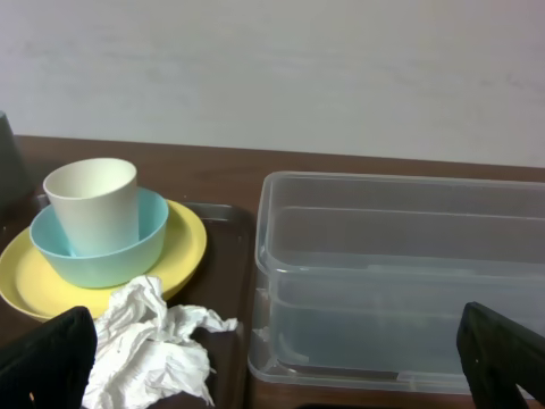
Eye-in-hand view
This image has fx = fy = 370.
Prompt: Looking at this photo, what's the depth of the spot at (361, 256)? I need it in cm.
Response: 36.9 cm.

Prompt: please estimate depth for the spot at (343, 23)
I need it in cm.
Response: 51.0 cm.

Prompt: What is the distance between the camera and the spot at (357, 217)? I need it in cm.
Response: 34.2 cm.

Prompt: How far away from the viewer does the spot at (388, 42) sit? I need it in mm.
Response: 518 mm.

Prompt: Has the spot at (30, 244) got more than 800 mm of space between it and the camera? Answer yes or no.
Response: No.

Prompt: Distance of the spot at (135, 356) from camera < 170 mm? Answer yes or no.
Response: No.

